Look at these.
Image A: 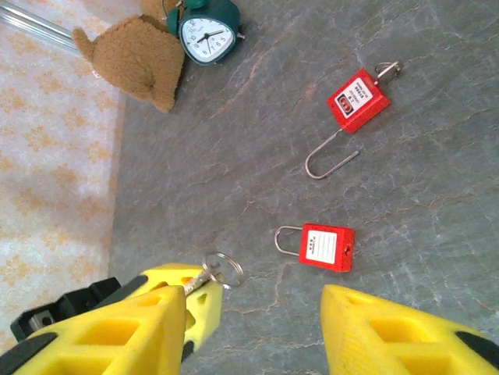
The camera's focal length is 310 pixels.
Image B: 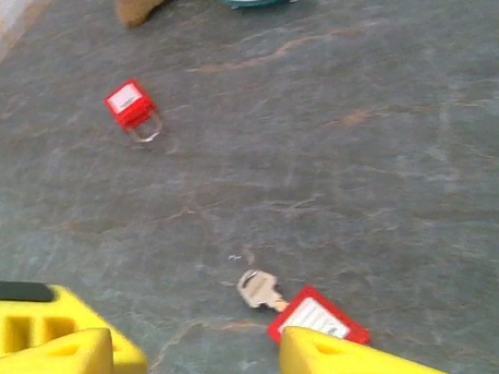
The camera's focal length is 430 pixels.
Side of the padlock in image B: left.
